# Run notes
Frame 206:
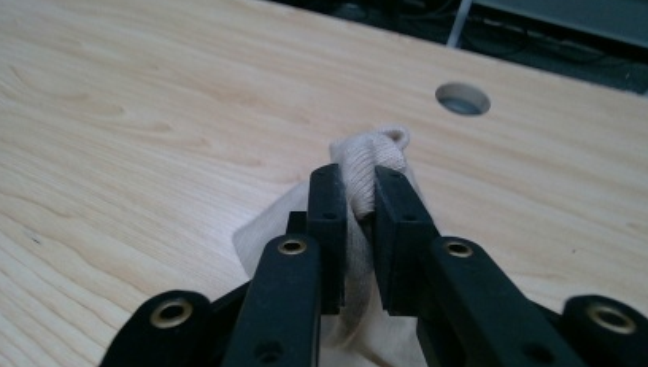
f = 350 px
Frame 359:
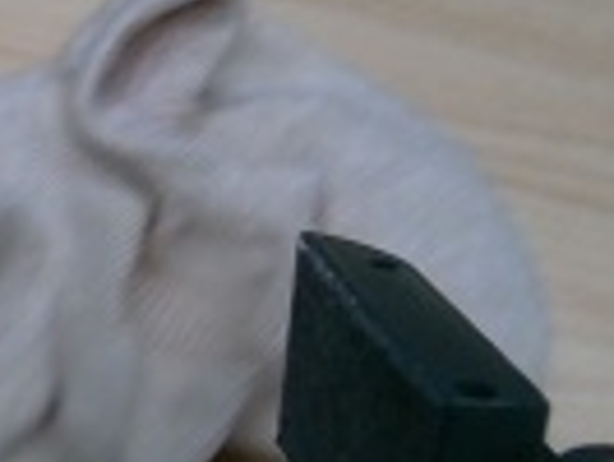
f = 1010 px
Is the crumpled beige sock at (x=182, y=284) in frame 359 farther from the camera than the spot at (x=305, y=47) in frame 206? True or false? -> false
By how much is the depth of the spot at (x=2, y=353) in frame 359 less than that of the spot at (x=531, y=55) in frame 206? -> 149.0 centimeters
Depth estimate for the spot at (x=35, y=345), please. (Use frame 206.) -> about 17.5 centimeters
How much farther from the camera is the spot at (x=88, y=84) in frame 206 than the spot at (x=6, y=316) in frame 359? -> 17.9 centimeters
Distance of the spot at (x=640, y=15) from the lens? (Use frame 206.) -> about 120.1 centimeters
